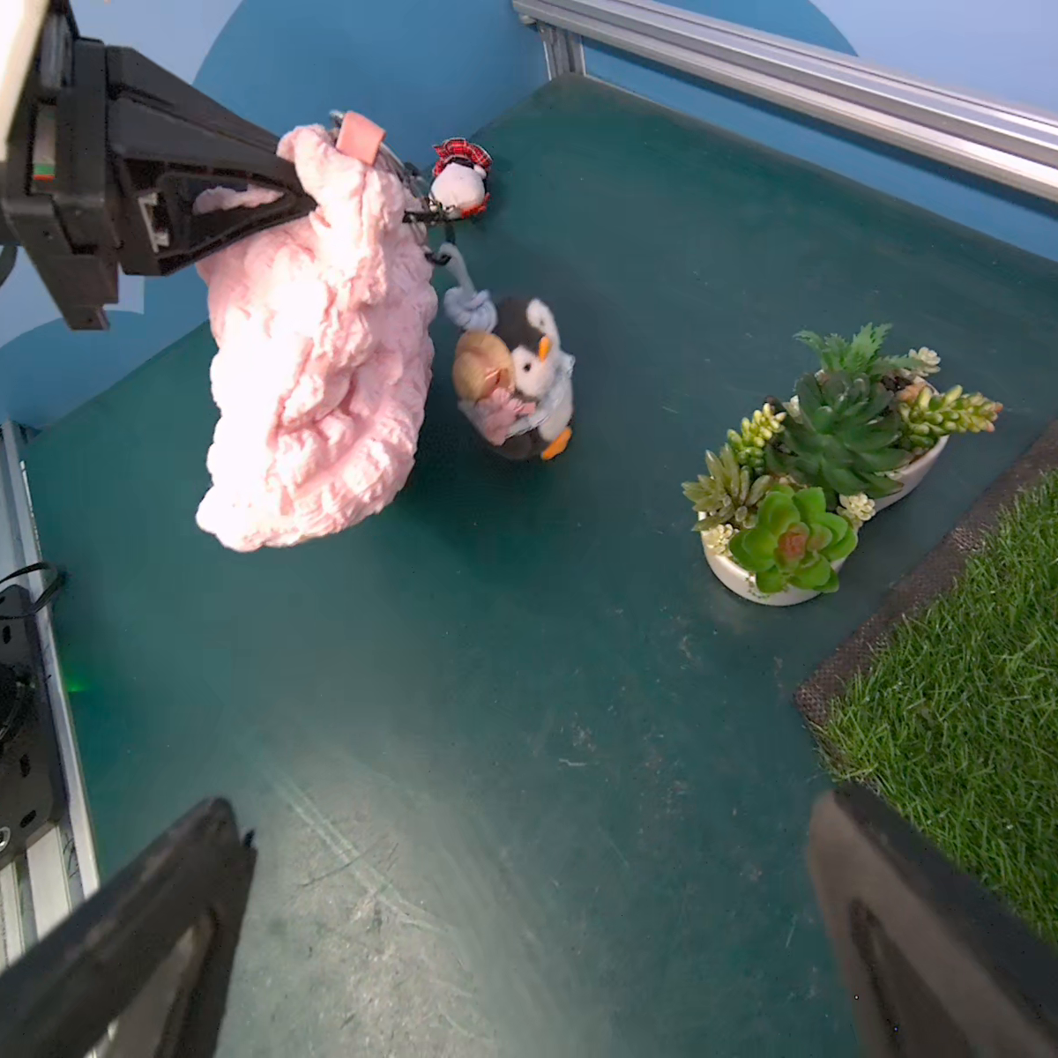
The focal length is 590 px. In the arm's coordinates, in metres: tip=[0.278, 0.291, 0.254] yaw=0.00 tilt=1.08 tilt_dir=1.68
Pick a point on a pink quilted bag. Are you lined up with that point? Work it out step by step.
Pink quilted bag: at (308, 368)
Spot straight below the gripper: (627, 917)
Offset right in the picture: about -0.094 m
Offset up in the picture: about 0.159 m
Picture right, in the arm's axes = (cos(yaw), sin(yaw)) = (cos(0.00), sin(0.00)) = (1.000, 0.000)
Picture up, in the arm's axes = (-sin(yaw), cos(yaw)) = (0.000, 1.000)
Move = offset right * picture right + offset up * picture up = -0.094 * (1.000, 0.000) + 0.159 * (0.000, 1.000) = (-0.094, 0.159) m
New position = tip + move = (0.278, 0.291) + (-0.094, 0.159) = (0.184, 0.450) m
Length of the move = sqrt((-0.094)^2 + 0.159^2) = 0.185 m
Lined up (within 0.02 m)? 0.185 >= 0.02, so no
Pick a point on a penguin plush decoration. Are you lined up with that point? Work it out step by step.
Penguin plush decoration: at (524, 376)
Spot straight below the gripper: (627, 917)
Offset right in the picture: about -0.031 m
Offset up in the picture: about 0.256 m
Picture right, in the arm's axes = (cos(yaw), sin(yaw)) = (cos(0.00), sin(0.00)) = (1.000, 0.000)
Picture up, in the arm's axes = (-sin(yaw), cos(yaw)) = (0.000, 1.000)
Move = offset right * picture right + offset up * picture up = -0.031 * (1.000, 0.000) + 0.256 * (0.000, 1.000) = (-0.031, 0.256) m
New position = tip + move = (0.278, 0.291) + (-0.031, 0.256) = (0.247, 0.547) m
Length of the move = sqrt((-0.031)^2 + 0.256^2) = 0.258 m
Lined up (within 0.02 m)? 0.258 >= 0.02, so no
